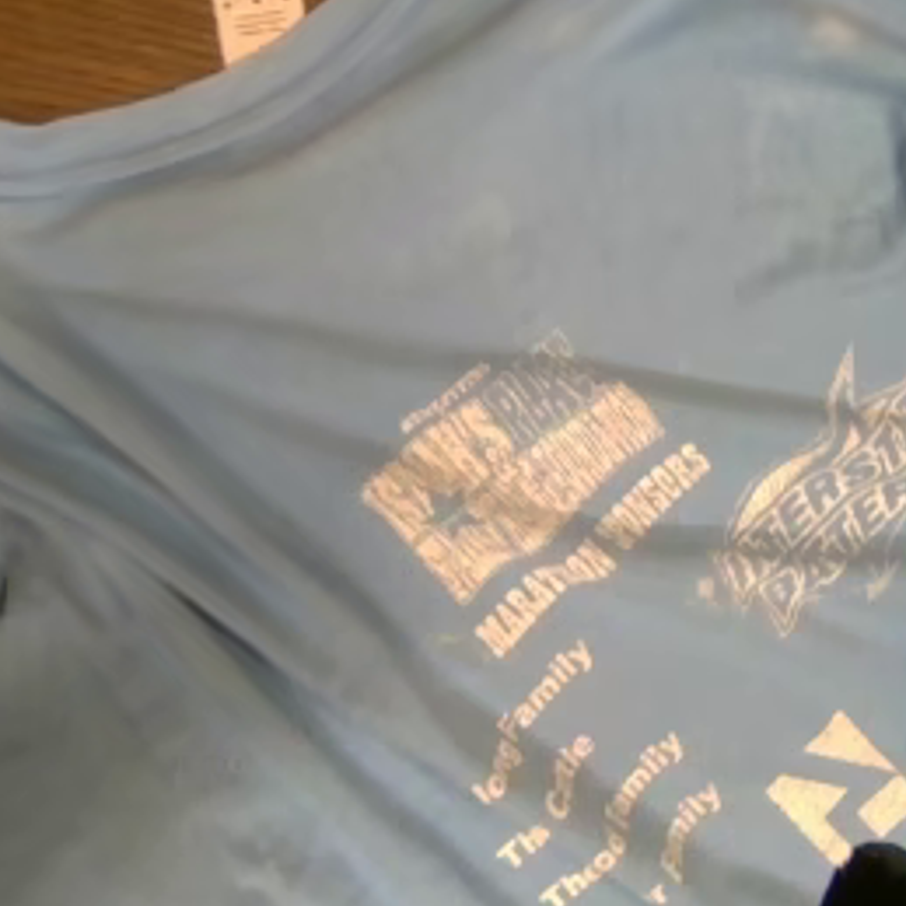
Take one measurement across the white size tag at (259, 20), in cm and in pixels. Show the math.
Real size: about 2.5 cm
Edges: (220, 27), (302, 13)
Size in pixels = sqrt((302 - 220)^2 + (27 - 13)^2) = 83 px
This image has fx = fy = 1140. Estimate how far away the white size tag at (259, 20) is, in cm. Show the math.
Distance = focal length * real size / size in pixels = 1140 * 2.5 / 83 = 34.3 cm
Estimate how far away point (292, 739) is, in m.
0.341
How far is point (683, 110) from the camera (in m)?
0.348
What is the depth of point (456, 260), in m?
0.342
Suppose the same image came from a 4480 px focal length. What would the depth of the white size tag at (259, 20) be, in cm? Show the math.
Distance = focal length * real size / size in pixels = 4480 * 2.5 / 83 = 134.9 cm
